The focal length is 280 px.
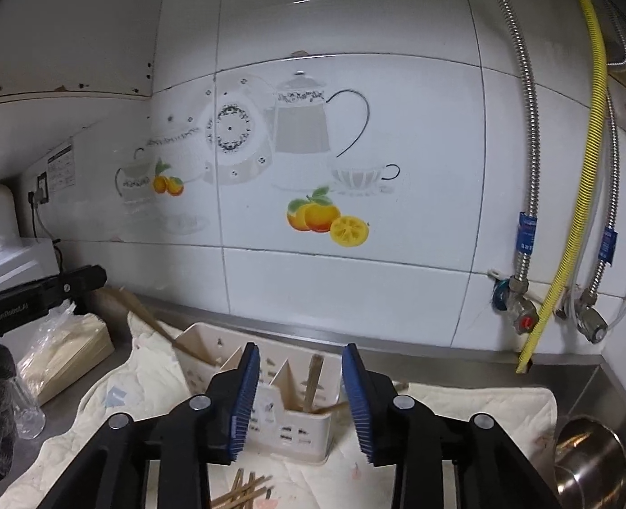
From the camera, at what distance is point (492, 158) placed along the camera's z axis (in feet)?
0.827

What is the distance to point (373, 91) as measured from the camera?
0.875 ft

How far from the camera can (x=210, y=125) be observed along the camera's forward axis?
325mm

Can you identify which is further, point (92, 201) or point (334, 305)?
point (92, 201)

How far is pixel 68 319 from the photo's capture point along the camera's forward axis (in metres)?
0.386

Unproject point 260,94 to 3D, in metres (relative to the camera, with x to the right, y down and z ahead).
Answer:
(-0.061, -0.199, 0.297)

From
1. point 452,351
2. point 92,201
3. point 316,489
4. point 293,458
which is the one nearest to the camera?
point 316,489

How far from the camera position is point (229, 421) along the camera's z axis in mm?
68

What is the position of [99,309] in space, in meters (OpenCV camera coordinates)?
(-0.490, 0.115, 0.489)

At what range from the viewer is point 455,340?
0.328 meters

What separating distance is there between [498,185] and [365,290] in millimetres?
211

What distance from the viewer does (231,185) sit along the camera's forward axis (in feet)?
1.132

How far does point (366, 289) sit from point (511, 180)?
0.228 m

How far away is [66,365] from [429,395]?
0.624m

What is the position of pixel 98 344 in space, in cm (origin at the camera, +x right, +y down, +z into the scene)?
(-43.5, 17.1, 41.6)

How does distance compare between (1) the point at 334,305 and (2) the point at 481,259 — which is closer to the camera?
(2) the point at 481,259

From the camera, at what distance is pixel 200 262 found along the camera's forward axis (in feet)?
1.302

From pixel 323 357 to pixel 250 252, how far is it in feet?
0.563

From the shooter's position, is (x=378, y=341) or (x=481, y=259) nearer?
(x=481, y=259)

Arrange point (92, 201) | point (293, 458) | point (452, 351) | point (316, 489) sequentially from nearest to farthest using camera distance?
point (316, 489) → point (293, 458) → point (452, 351) → point (92, 201)

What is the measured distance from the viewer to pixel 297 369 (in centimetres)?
29.5

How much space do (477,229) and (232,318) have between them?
362 mm

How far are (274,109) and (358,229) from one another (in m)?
0.176
